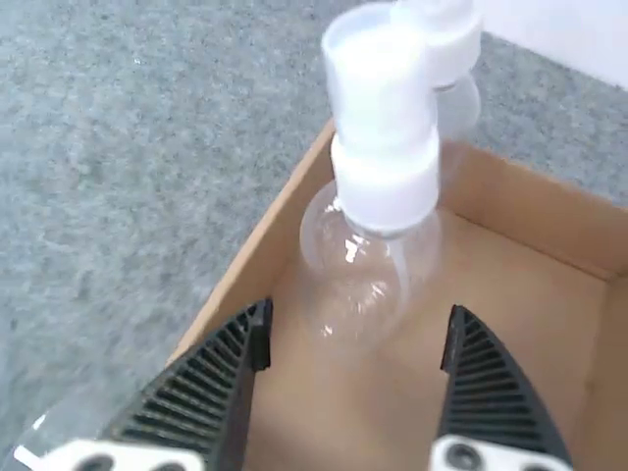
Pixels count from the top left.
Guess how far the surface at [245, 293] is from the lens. 0.182 m
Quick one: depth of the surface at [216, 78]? 0.276 m
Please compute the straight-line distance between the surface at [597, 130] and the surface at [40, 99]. 0.334 m
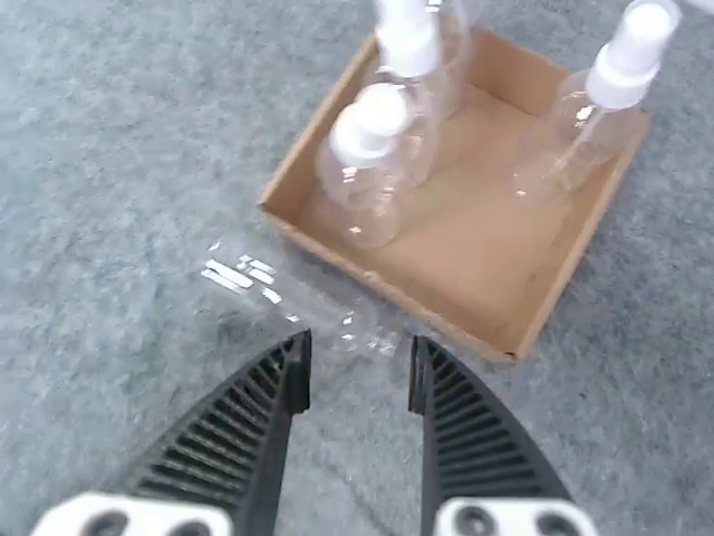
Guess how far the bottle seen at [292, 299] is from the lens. 0.332 m
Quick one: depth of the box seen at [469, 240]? 0.344 m
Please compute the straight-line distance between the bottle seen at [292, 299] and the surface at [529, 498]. 0.260 m
